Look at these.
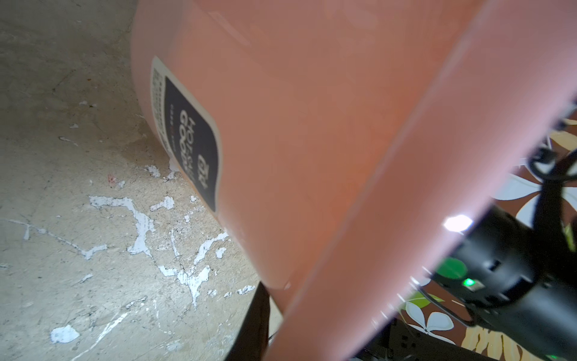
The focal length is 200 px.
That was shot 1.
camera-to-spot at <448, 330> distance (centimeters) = 55.8
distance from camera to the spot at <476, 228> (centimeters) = 10.5
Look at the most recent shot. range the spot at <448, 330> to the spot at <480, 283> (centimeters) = 66.3
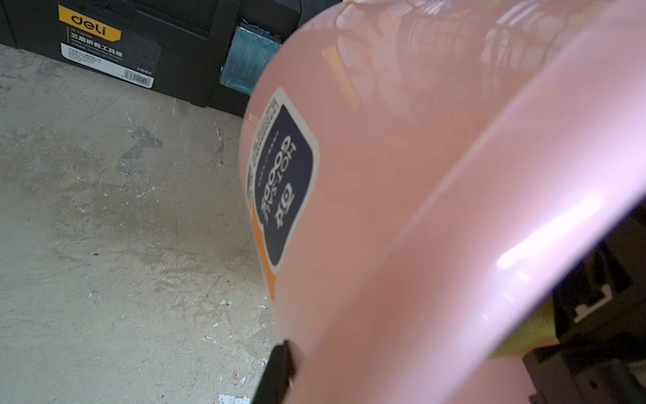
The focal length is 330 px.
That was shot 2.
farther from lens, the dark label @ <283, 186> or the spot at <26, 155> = spot at <26, 155>
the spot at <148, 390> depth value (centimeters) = 27.8
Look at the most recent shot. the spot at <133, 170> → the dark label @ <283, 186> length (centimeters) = 30.0
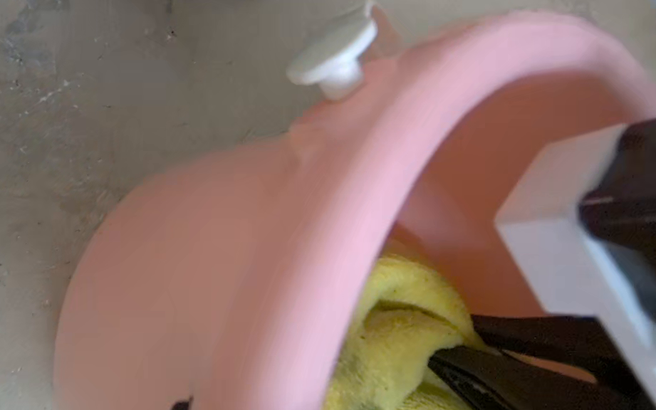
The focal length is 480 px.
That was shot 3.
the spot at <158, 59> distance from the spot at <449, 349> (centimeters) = 22.7
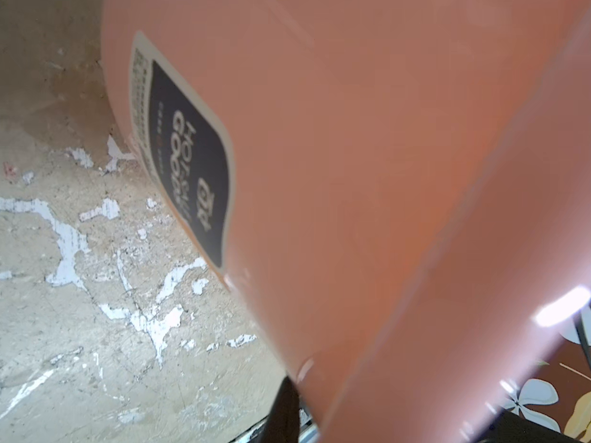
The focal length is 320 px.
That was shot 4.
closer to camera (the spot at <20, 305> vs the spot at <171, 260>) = spot at <20, 305>
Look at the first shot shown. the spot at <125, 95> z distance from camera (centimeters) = 19.4
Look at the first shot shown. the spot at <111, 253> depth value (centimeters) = 18.3
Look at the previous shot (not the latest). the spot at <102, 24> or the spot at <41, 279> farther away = spot at <102, 24>
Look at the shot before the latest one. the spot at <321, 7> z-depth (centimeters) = 38.5
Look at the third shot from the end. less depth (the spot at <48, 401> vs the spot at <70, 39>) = spot at <48, 401>
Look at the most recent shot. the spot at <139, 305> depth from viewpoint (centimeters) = 25.5
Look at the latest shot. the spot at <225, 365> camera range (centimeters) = 31.5
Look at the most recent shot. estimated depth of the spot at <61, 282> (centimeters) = 22.0
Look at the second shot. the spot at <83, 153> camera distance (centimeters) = 31.1
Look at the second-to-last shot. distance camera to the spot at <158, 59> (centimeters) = 29.3
